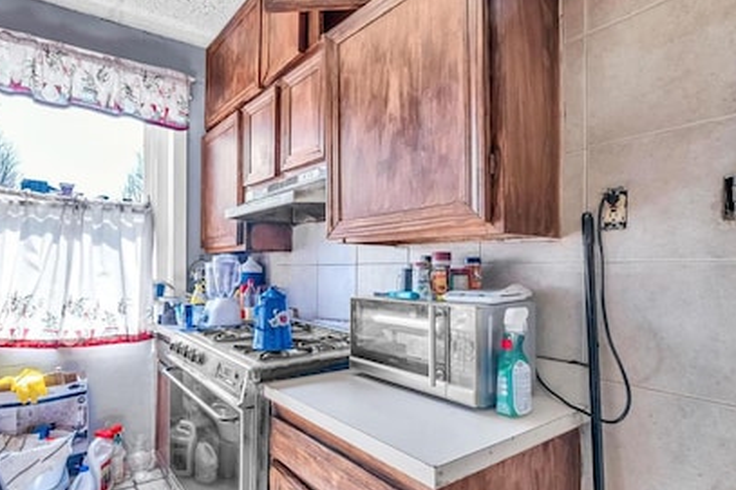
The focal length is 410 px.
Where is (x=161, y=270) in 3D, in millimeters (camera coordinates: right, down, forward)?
(-1247, 153, 2280)

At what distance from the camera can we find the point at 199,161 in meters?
2.45

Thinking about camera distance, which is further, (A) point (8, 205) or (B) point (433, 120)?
(A) point (8, 205)

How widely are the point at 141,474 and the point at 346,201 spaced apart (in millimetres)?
1916

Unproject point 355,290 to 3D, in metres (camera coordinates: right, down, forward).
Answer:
(-0.08, 0.20, 1.84)

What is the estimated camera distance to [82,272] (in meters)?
2.00

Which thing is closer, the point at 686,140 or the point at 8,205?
the point at 686,140

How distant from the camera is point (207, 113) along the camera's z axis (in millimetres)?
2361

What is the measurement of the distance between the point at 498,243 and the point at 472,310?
1.26 feet

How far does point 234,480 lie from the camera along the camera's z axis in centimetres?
117

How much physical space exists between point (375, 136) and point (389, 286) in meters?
0.63

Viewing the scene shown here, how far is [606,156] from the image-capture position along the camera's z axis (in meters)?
1.17

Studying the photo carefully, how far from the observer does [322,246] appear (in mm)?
2022

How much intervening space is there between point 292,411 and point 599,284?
849 millimetres

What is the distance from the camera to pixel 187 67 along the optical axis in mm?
2431

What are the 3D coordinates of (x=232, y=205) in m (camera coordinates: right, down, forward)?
(-0.73, -0.21, 2.08)

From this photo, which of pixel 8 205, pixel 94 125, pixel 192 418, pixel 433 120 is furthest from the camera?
pixel 94 125

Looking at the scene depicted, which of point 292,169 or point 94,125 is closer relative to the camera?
point 292,169

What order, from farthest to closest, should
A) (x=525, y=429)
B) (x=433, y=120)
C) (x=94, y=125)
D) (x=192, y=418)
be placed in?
(x=94, y=125) → (x=192, y=418) → (x=433, y=120) → (x=525, y=429)

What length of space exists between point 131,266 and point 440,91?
191 centimetres

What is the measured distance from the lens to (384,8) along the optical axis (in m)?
1.25

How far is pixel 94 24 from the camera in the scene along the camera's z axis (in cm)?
210

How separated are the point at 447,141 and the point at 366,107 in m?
0.32
